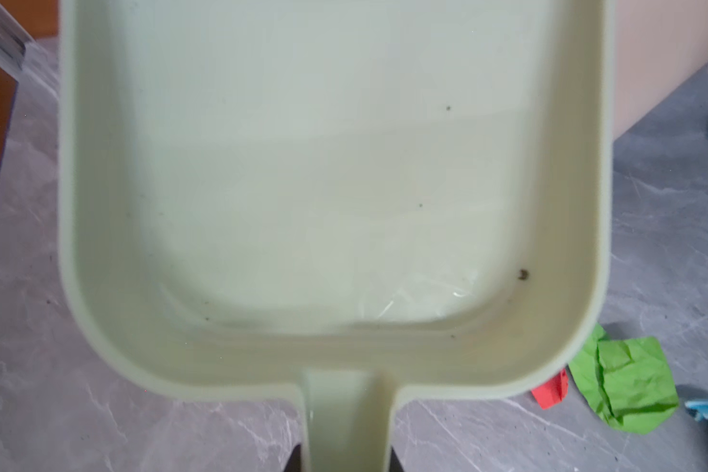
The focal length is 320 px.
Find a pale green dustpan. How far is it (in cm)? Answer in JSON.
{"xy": [333, 170], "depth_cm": 8.7}
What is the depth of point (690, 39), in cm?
16.4
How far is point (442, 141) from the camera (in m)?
0.087
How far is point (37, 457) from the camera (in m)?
0.279
